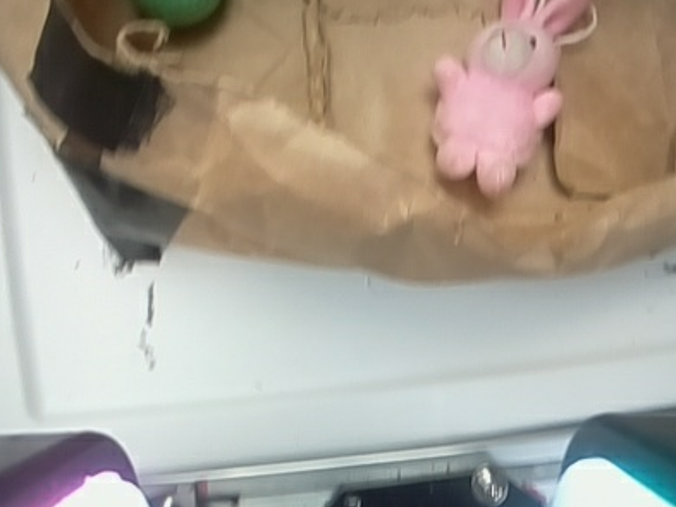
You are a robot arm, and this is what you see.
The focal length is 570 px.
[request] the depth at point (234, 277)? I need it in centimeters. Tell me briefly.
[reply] About 25.0 cm.
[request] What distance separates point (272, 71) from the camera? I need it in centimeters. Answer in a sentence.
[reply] It's roughly 24.5 cm from the lens.
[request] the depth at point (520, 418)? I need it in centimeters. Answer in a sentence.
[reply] That's 24.1 cm.
